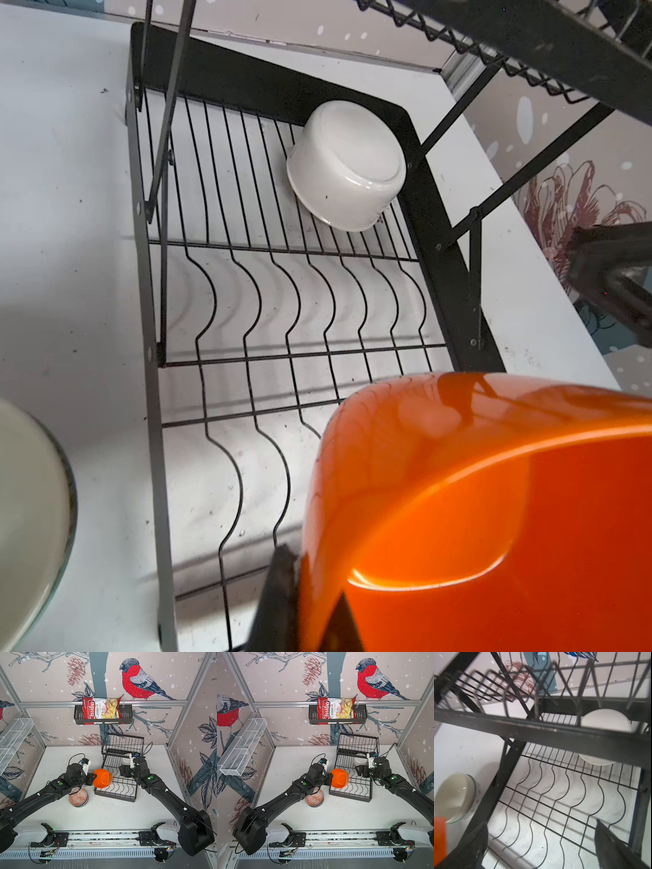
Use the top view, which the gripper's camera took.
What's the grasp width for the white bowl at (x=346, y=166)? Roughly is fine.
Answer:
0.10 m.
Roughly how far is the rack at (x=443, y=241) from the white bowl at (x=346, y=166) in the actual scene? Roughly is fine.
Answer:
0.12 m.
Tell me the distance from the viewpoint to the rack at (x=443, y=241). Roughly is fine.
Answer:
0.38 m.
